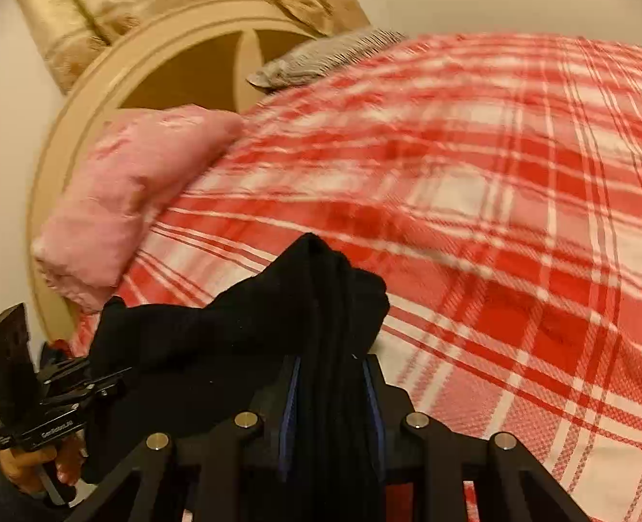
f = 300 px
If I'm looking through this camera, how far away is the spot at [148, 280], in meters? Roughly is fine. about 0.39 meters
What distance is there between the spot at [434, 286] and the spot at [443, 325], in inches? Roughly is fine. about 1 inch
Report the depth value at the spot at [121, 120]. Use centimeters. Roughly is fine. about 65 centimeters
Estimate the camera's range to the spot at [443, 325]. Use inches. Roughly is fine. about 6 inches
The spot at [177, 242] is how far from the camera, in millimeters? about 420 millimeters
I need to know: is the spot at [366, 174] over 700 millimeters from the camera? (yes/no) no
